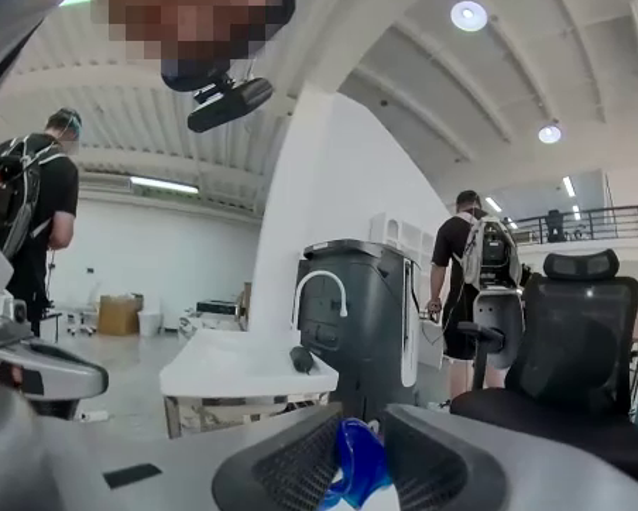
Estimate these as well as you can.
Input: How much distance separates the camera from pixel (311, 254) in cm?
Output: approx. 129 centimetres
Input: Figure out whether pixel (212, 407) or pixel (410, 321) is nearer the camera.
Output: pixel (212, 407)
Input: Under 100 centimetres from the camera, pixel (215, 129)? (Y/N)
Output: N
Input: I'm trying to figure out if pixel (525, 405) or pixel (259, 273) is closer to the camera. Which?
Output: pixel (525, 405)
